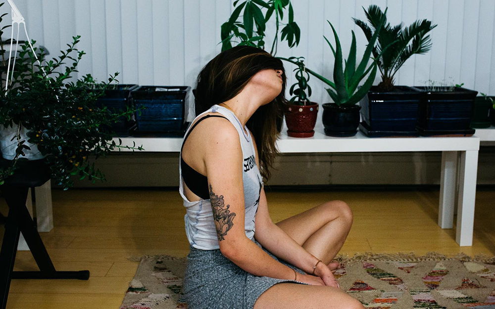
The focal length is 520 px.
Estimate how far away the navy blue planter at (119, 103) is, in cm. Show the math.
Edges: (118, 84), (118, 136)
Actual size: about 23.7 cm
Size in the image = 136 - 84 = 52 px
Depth = focal length * actual size / size in the image = 520 * 23.7 / 52 = 237.0 cm
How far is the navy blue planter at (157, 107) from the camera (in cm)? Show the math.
Edges: (133, 106), (188, 106)
Actual size: about 25.9 cm
Size in the image = 188 - 133 = 55 px
Depth = focal length * actual size / size in the image = 520 * 25.9 / 55 = 244.9 cm
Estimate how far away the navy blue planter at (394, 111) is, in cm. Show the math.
Edges: (360, 111), (419, 111)
Actual size: about 28.2 cm
Size in the image = 419 - 360 = 59 px
Depth = focal length * actual size / size in the image = 520 * 28.2 / 59 = 248.5 cm
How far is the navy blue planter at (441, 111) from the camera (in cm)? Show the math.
Edges: (414, 87), (473, 134)
Actual size: about 35.5 cm
Size in the image = sqrt((473 - 414)^2 + (134 - 87)^2) = 75 px
Depth = focal length * actual size / size in the image = 520 * 35.5 / 75 = 246.1 cm
